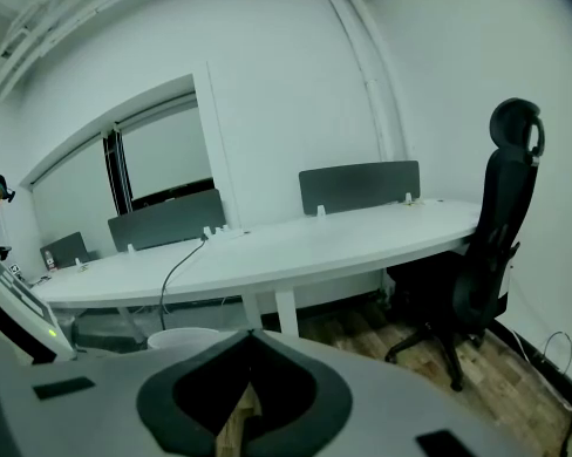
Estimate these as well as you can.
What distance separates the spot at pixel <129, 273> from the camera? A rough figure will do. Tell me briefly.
Somewhere near 20 inches.

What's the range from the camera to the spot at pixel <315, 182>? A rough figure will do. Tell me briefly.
Roughly 37 inches from the viewpoint.

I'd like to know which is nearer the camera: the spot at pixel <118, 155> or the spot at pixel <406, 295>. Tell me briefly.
Should be the spot at pixel <118, 155>.

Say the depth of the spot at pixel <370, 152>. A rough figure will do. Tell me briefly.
43 inches, roughly.

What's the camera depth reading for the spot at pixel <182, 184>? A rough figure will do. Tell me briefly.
Roughly 42 inches from the viewpoint.

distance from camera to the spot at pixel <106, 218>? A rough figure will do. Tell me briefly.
About 38 inches from the camera.

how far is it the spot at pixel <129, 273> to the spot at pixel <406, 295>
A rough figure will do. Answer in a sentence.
It comes to 68 inches.

